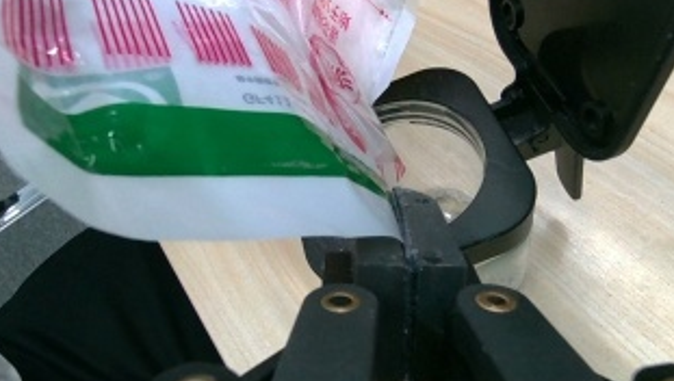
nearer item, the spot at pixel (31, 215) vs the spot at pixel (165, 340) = The spot at pixel (165, 340)
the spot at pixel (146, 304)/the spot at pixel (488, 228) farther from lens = The spot at pixel (146, 304)
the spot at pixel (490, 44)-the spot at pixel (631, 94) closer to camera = The spot at pixel (631, 94)
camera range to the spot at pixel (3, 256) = 121.9cm
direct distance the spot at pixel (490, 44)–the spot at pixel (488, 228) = 18.6cm
